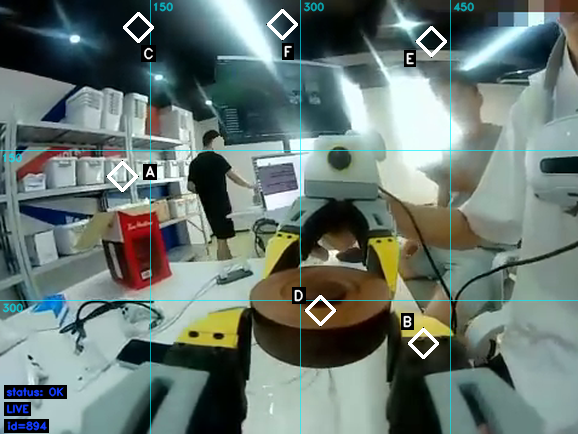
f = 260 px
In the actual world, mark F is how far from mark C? 179 centimetres
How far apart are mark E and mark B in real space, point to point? 444 centimetres
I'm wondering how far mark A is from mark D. 283 centimetres
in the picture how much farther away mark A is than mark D 216 centimetres
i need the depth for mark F 256 centimetres
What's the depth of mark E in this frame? 283 centimetres
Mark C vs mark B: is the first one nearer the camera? no
